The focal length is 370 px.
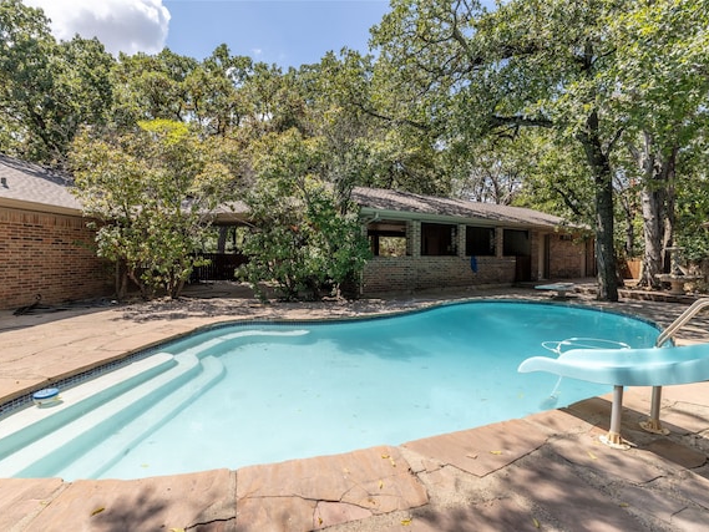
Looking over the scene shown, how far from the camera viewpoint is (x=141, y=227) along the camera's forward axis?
30.2 ft

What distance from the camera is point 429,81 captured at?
11.3 m

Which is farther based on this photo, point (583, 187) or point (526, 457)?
point (583, 187)

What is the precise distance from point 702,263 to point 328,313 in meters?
14.8

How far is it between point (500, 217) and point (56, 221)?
49.9 ft

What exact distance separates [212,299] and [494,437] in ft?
32.5

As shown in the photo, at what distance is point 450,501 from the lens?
2.05 m

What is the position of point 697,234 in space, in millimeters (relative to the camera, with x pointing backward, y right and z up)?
(-18004, 16218, 1485)

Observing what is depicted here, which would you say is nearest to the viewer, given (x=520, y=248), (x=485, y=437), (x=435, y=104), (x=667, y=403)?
(x=485, y=437)

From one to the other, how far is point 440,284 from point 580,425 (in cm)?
1125

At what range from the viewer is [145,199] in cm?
905

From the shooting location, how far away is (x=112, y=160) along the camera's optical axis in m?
8.72

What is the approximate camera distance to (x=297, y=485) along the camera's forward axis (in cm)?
214

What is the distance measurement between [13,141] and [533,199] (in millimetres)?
25002

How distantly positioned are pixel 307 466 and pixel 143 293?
9.45 metres

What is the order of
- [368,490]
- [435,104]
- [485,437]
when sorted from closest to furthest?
[368,490] → [485,437] → [435,104]

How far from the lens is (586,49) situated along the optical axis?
9726 mm

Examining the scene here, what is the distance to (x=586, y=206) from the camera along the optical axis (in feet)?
48.4

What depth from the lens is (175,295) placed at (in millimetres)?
10524

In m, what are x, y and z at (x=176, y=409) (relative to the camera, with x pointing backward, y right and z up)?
(-4.48, -2.22, -1.78)

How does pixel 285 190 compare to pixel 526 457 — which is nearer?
pixel 526 457

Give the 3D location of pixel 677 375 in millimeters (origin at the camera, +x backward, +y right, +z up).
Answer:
(-2418, 2055, -699)

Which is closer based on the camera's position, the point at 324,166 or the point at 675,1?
the point at 675,1
